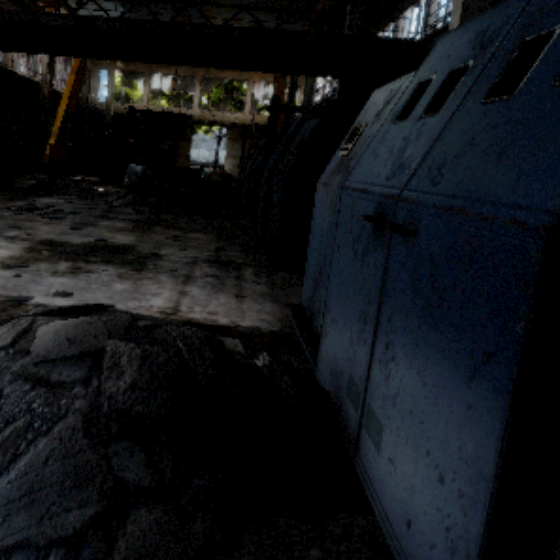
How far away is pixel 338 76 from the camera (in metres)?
18.0

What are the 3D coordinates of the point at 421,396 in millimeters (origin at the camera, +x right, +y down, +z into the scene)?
(387, 335, 1880)

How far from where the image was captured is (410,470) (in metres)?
1.91

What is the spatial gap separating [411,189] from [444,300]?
0.58 metres

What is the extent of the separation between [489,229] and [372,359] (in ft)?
3.17

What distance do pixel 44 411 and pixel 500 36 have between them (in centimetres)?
204

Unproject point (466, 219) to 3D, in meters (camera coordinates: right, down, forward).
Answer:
(0.46, -0.16, 1.70)

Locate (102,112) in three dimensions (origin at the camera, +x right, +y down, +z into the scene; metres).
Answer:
(-13.18, -12.50, 42.71)

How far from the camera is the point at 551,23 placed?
194 cm

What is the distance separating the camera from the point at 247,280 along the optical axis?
19.8ft

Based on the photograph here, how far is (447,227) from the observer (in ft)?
5.98

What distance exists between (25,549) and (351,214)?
209 centimetres

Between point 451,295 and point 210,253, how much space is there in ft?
19.1

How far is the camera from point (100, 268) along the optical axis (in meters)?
5.61

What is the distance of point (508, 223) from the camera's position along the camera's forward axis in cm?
148

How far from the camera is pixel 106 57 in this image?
17211mm

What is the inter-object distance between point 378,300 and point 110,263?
4.10m

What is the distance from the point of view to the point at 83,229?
819cm
